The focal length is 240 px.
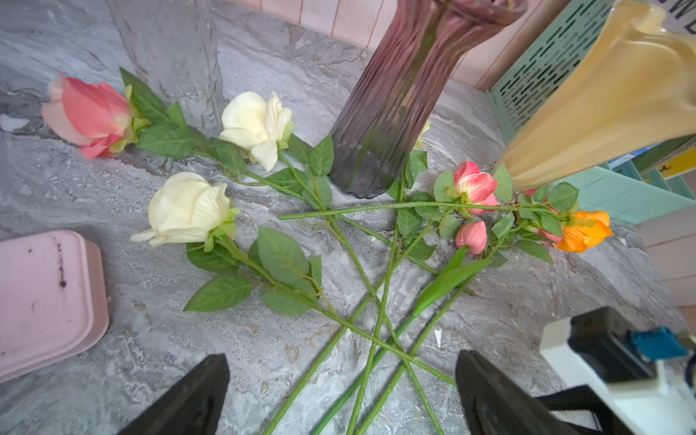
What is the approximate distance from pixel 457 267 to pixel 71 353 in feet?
1.20

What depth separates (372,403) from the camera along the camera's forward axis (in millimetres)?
234

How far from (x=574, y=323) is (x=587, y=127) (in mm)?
196

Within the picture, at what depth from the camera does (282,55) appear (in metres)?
0.39

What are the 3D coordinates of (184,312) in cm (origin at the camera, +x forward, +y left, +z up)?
(21.9, 14.2, -7.6)

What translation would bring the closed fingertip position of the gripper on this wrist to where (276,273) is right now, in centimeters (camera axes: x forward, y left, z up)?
(13.6, 6.2, 0.5)

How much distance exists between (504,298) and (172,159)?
0.45 meters

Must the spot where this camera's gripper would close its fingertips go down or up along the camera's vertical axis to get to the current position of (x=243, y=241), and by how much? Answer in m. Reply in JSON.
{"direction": "up", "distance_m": 0.032}

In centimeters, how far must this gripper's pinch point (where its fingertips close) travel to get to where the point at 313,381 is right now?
16.1

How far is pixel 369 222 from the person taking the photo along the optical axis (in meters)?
0.32

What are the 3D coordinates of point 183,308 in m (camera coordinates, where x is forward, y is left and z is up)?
(0.220, 0.143, -0.073)

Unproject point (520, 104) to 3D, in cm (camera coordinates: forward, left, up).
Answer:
(46.5, -34.1, 21.1)

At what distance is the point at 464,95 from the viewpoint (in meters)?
0.52

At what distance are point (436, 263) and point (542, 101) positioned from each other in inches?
13.87

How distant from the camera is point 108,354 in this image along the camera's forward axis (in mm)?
193

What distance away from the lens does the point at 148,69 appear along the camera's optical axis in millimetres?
208

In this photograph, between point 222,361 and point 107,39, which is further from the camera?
point 107,39

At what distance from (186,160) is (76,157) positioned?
9.4cm

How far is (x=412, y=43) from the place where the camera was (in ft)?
0.58

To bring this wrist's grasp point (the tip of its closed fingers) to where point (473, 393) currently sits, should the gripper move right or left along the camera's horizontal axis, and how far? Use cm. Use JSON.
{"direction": "right", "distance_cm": 4.6}

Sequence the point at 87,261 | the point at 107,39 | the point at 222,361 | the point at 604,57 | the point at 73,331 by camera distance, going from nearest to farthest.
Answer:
1. the point at 222,361
2. the point at 73,331
3. the point at 87,261
4. the point at 604,57
5. the point at 107,39

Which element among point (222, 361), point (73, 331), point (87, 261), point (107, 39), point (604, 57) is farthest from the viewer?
point (107, 39)

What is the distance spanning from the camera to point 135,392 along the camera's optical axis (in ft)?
0.62

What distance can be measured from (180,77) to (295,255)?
0.18 metres

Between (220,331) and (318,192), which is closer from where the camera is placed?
(220,331)

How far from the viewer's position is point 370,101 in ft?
0.75
